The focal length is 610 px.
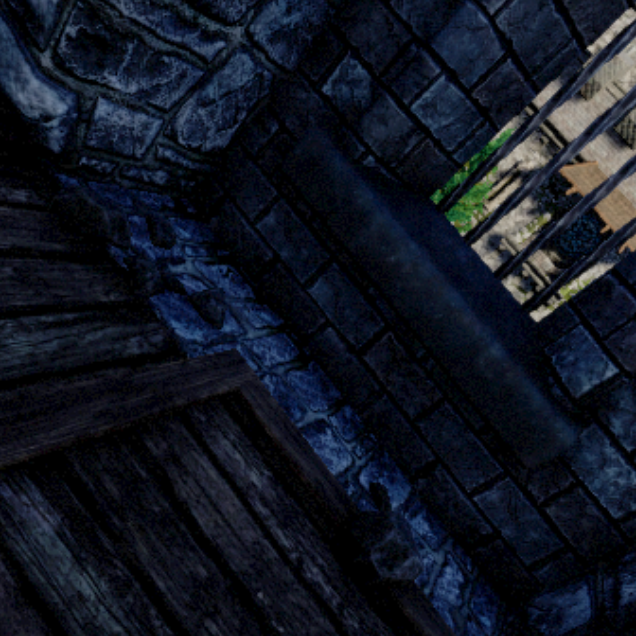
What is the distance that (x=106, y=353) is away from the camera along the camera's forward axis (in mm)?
2057

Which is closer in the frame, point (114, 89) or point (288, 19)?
point (114, 89)

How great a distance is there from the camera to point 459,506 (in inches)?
121

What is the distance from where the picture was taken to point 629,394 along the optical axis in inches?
110

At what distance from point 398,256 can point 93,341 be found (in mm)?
1471

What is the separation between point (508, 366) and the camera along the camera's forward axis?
109 inches

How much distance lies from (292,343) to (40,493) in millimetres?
2003

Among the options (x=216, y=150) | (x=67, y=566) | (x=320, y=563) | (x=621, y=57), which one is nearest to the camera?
(x=67, y=566)

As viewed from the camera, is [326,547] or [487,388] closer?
[326,547]

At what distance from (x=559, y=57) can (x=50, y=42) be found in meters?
2.24

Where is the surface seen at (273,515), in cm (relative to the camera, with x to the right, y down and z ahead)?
(-15, 68, 197)

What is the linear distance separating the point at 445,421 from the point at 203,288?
137 cm

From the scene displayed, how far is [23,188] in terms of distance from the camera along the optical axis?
2399 mm

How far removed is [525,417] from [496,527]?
25.8 inches

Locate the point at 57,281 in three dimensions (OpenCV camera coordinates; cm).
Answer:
(-94, -12, 214)

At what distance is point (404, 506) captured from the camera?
2.91 m

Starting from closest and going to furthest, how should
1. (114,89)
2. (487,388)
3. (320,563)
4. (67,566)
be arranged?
1. (67,566)
2. (320,563)
3. (114,89)
4. (487,388)

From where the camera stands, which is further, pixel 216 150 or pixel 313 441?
pixel 216 150

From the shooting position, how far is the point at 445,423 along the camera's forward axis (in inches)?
121

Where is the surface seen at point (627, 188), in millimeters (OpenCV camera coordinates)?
(13817, -5464, 30917)

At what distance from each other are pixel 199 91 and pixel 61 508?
82.5 inches

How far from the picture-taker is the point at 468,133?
327 cm

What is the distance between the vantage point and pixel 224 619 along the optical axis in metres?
1.48
